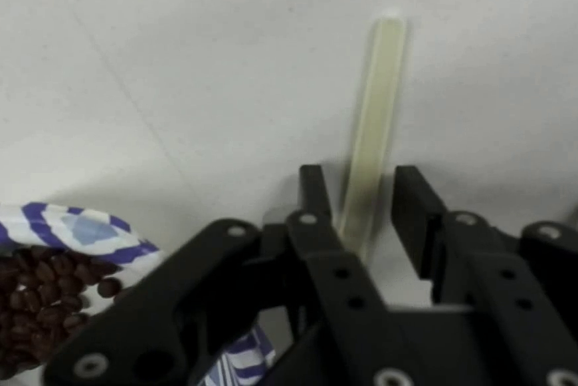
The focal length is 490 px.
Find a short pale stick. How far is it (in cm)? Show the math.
Position in the image: (380, 106)
Opposite edges: (352, 133), (391, 140)
Apparent size = √((391 - 352)² + (140 - 133)²) = 40 px
Physical size ≈ 1.4 cm
Distance from the camera = focal length × physical size / apparent size = 490 × 1.4 / 40 = 17.1 cm
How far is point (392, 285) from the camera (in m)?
0.195
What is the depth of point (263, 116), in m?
0.166
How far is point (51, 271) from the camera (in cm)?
18.5
